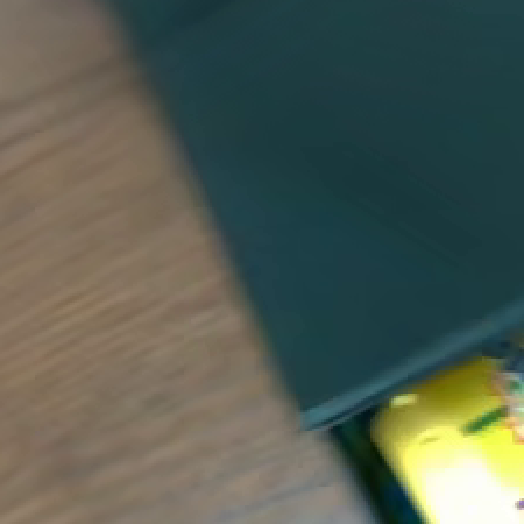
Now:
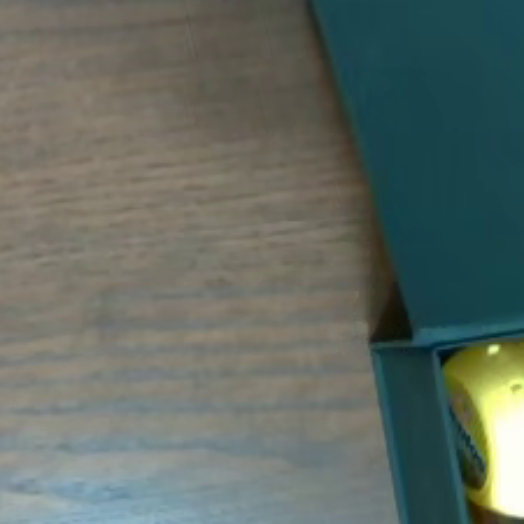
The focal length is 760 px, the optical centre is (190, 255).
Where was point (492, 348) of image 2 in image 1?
[398, 399]
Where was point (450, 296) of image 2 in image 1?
[325, 366]
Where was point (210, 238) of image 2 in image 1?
[137, 355]
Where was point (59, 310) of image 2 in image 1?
[22, 474]
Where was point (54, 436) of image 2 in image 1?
out of view
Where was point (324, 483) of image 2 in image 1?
out of view
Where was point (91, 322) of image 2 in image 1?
[55, 476]
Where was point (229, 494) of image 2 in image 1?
out of view
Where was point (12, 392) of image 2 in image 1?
out of view
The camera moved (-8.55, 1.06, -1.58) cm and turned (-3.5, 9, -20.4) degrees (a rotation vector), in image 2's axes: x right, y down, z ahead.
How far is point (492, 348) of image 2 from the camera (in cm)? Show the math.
Same point in image 1: (398, 399)
Lens distortion: small
Corrected for the turn = (398, 399) rotated by (3.5, -9, 20.4) degrees = (222, 390)
Shift in x = 222 - 492 = -270 px
Pixels from centre = 222 - 190 = 32 px
Depth = (focal length × move right - pixels from centre × move ahead) / shift = (760 × (-8.55) - 32 × (-1.58)) / (-270) = (-6498 - (-50.56)) / (-270) = -6447.44 / (-270) = 23.9 cm
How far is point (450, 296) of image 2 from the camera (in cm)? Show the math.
Same point in image 1: (325, 366)
Lens distortion: small
Corrected for the turn = (325, 366) rotated by (3.5, -9, 20.4) degrees = (168, 337)
Shift in x = 168 - 450 = -282 px
Pixels from centre = 168 - 190 = -22 px
Depth = (focal length × move right - pixels from centre × move ahead) / shift = (760 × (-8.55) - (-22) × (-1.58)) / (-282) = (-6498 - 34.76) / (-282) = -6532.76 / (-282) = 23.2 cm
